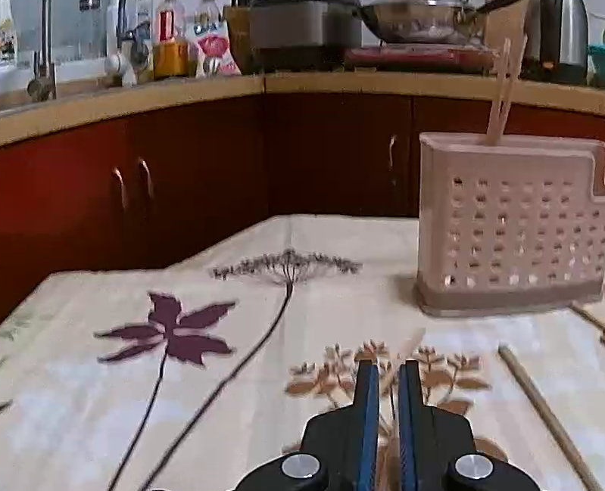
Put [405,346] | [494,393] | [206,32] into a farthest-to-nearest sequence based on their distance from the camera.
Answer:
[206,32], [405,346], [494,393]

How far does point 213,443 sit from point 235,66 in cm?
113.1

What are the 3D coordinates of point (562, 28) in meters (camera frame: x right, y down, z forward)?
(0.489, -0.439, 0.743)

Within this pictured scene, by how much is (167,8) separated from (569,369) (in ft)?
4.27

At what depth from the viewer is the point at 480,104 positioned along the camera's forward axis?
75.4 cm

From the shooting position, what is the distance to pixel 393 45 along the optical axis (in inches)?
39.45

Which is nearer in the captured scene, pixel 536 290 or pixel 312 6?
pixel 536 290

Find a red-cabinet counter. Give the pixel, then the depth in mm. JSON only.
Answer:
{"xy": [86, 197], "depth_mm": 699}

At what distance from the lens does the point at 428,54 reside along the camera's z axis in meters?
0.90

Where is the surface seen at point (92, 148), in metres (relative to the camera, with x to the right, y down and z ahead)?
(-0.344, -0.155, 0.692)

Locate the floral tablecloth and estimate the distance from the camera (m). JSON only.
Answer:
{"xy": [124, 416], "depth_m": 0.286}

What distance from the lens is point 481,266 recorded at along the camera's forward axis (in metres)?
0.36

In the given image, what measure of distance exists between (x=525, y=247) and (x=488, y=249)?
0.03 meters

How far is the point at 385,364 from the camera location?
0.33 metres

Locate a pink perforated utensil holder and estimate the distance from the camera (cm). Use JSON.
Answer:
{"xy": [510, 227], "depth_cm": 34.5}

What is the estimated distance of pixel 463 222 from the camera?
34.7 cm

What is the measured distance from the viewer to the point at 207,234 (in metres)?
0.95

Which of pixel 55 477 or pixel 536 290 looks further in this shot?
pixel 536 290

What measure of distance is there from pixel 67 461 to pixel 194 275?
0.26 m

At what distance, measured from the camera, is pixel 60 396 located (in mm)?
304
